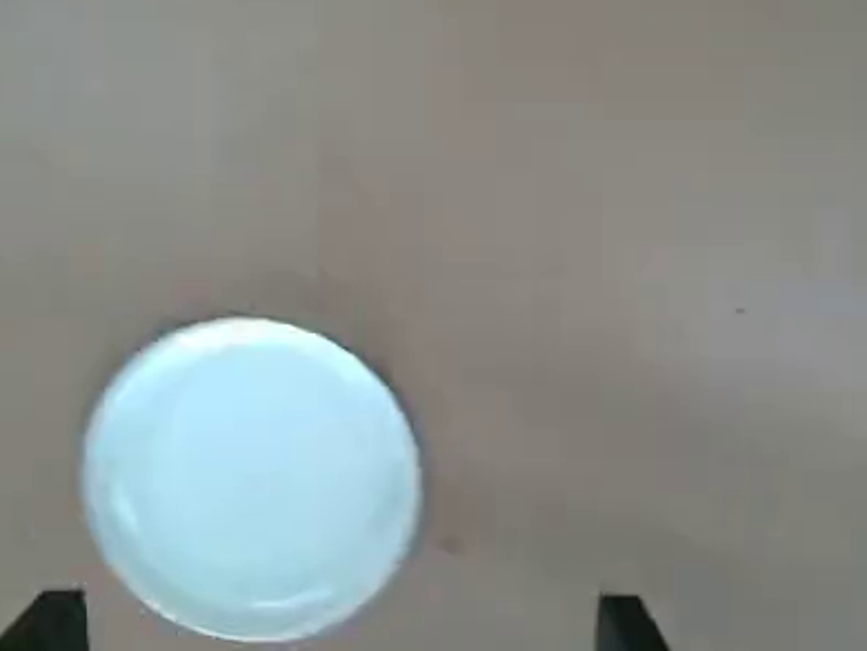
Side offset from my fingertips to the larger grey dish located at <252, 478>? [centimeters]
7.7 to the left

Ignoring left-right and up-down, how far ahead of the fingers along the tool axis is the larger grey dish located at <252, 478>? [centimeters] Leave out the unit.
32.7

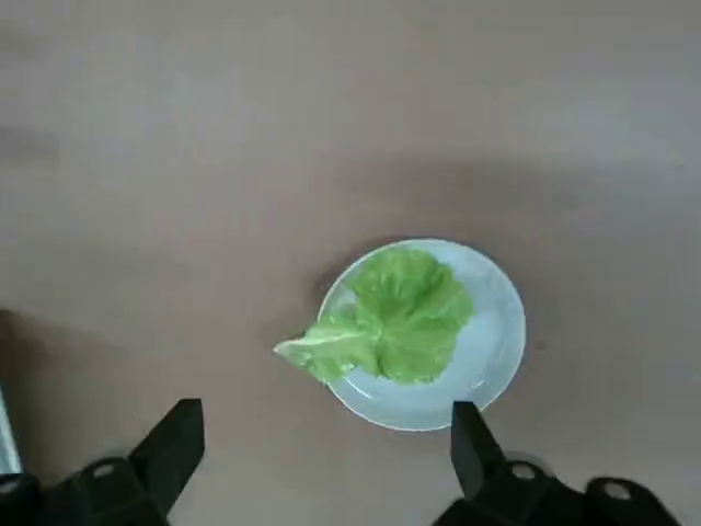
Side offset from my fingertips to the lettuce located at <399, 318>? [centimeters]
4.4 to the right

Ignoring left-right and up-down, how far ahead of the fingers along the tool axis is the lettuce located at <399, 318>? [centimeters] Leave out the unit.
20.6

